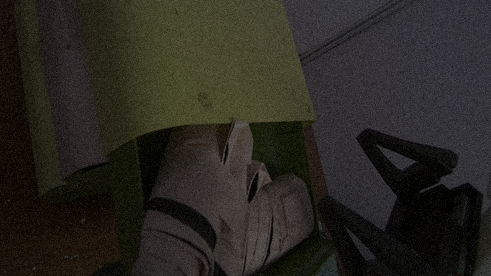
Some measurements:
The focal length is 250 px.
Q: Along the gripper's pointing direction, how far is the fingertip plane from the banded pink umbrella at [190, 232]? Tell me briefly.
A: Approx. 15 millimetres.
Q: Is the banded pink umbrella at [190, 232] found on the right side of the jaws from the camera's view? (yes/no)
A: No
